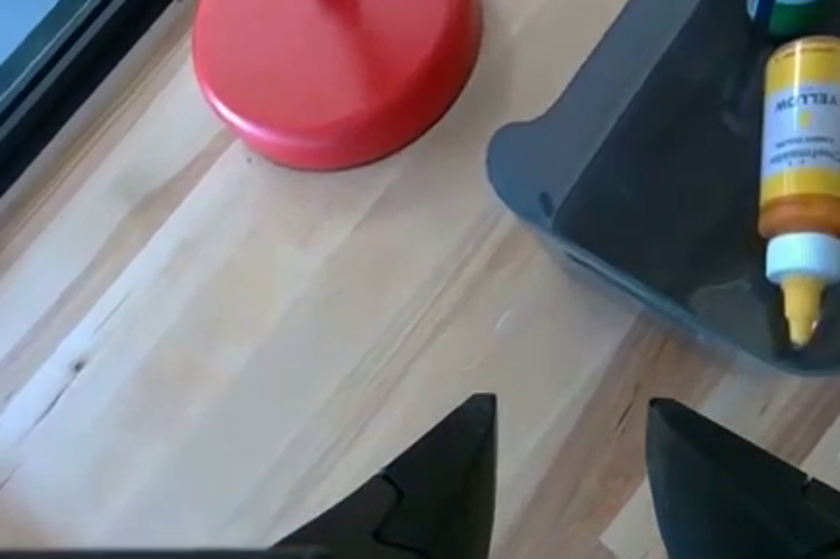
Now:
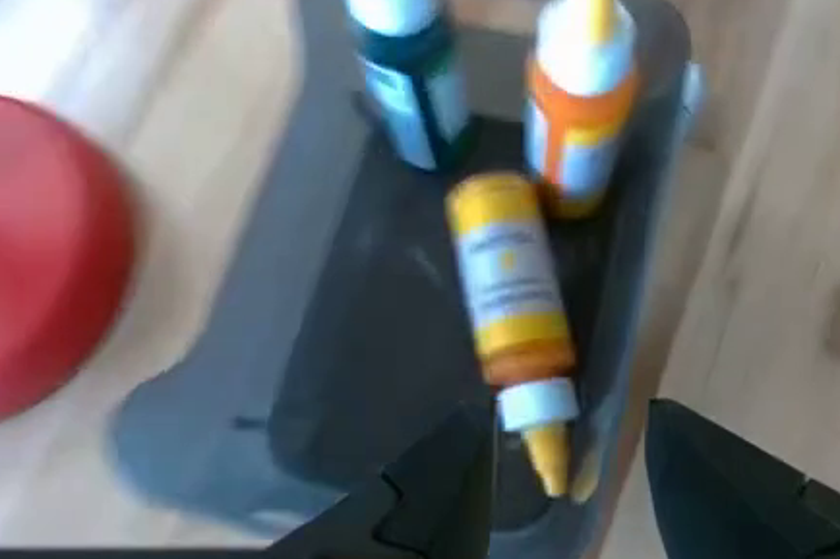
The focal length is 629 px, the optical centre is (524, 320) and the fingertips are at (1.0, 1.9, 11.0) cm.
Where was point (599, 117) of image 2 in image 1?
out of view
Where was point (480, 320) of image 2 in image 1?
[768, 170]
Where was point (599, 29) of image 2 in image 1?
out of view
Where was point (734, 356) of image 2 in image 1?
out of view
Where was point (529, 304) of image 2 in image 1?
[817, 161]
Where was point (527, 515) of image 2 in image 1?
[772, 348]
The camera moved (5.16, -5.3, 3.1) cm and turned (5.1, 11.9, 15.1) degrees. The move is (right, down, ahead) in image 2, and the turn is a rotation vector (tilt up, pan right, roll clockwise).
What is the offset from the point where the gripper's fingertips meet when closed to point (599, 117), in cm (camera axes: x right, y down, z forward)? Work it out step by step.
Same point in image 1: out of view, so can't triangulate
Estimated depth ≈ 20.5 cm
Right of the camera = (x − centre x) × depth ÷ focal length = (599 − 524) × 20.5 ÷ 629 = 2.4 cm
Down from the camera = (y − centre y) × depth ÷ focal length = (117 − 320) × 20.5 ÷ 629 = -6.6 cm
From the fingertips = (right, down, depth) − fingertips = (2.4, -6.6, 20.5) − (1.0, 1.9, 11.0) = (1.4, -8.5, 9.5) cm
Is that point where the fingertips would close? no
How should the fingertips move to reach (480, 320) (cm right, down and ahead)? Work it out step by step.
Same point in image 1: (768, 170)
Lens distortion: small
With the camera's turn undone = (768, 170) rotated by (-5.1, -11.9, -15.1) degrees = (589, 196)
Shift in y = 196 − 320 = -124 px
Pixels from centre = 196 − 320 = -124 px
Depth = (focal length × move down − pixels from centre × move ahead) ÷ shift = (629 × (-5.3) − (-124) × 3.1) ÷ (-124) = (-3333.7 − (-384.4)) ÷ (-124) = -2949.3 ÷ (-124) = 23.8 cm
Right of the camera = (x − centre x) × depth ÷ focal length = (480 − 524) × 23.8 ÷ 629 = -1.7 cm
Down from the camera = (y − centre y) × depth ÷ focal length = (320 − 320) × 23.8 ÷ 629 = 0.0 cm
From the fingertips = (right, down, depth) − fingertips = (-1.7, 0.0, 23.8) − (1.0, 1.9, 11.0) = (-2.7, -1.9, 12.8) cm
Is that point where the fingertips would close? no
